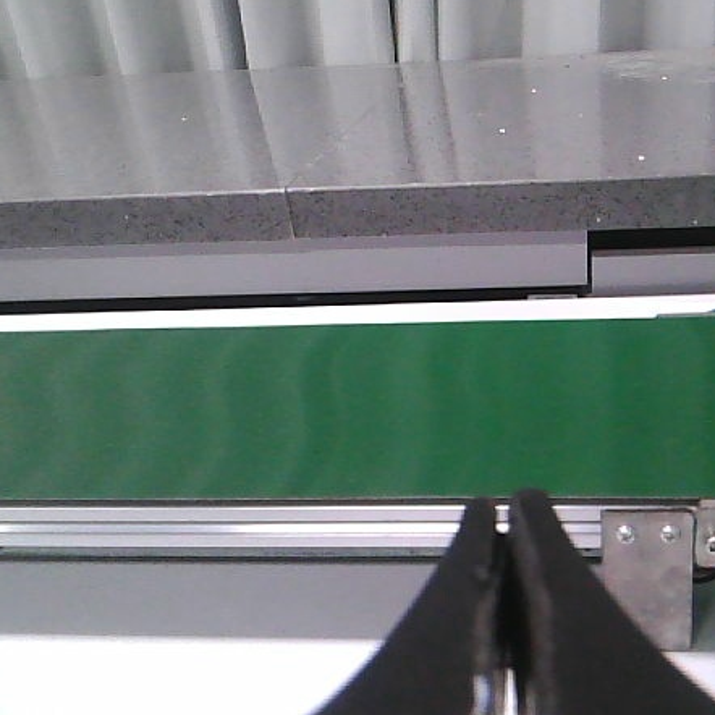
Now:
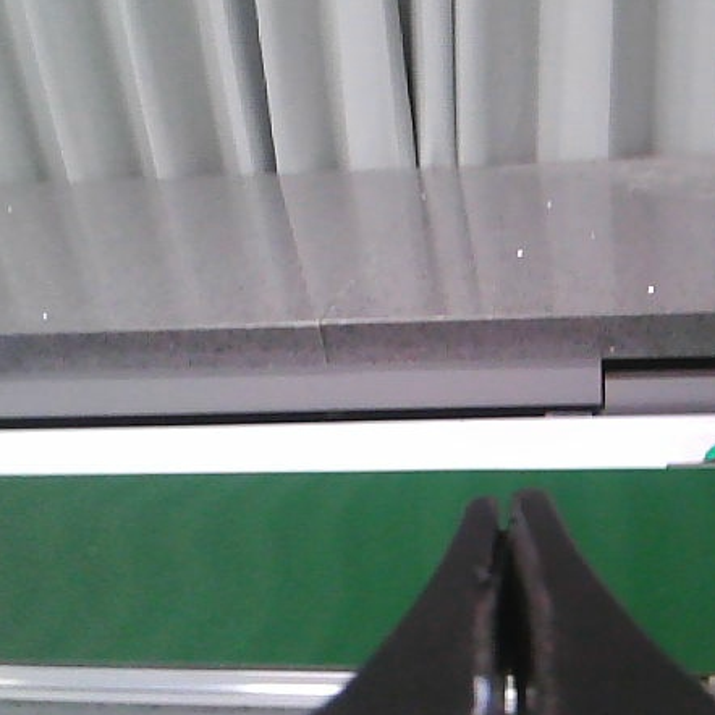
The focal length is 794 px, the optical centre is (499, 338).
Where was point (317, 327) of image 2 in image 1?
[283, 194]
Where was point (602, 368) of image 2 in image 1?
[588, 243]
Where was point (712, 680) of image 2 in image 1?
[704, 502]
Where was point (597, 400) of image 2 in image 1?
[583, 280]
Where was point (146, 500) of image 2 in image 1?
[93, 356]
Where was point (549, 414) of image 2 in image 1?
[531, 297]
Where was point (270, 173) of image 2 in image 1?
[240, 69]
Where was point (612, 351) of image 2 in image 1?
[598, 222]
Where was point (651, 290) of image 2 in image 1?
[641, 158]
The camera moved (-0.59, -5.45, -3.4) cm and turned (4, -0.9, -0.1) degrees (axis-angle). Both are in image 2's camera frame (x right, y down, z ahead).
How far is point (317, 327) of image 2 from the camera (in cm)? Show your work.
In image 1: (283, 194)
Lens distortion: small
Corrected for the turn = (283, 194) rotated by (-4, 0.9, 0.1) degrees = (299, 251)
Shift in y = 251 - 327 = -76 px
Pixels from centre = 251 - 338 = -87 px
Depth = (focal length * move down - pixels from centre * move ahead) / shift = (794 * (-5.45) - (-87) * (-3.4)) / (-76) = (-4327.3 - 295.8) / (-76) = -4623.1 / (-76) = 60.8 cm
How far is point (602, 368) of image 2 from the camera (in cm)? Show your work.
In image 1: (588, 243)
Lens distortion: small
Corrected for the turn = (588, 243) rotated by (-4, 0.9, 0.1) degrees = (600, 299)
Shift in y = 299 - 368 = -69 px
Pixels from centre = 299 - 338 = -39 px
Depth = (focal length * move down - pixels from centre * move ahead) / shift = (794 * (-5.45) - (-39) * (-3.4)) / (-69) = (-4327.3 - 132.6) / (-69) = -4459.9 / (-69) = 64.6 cm
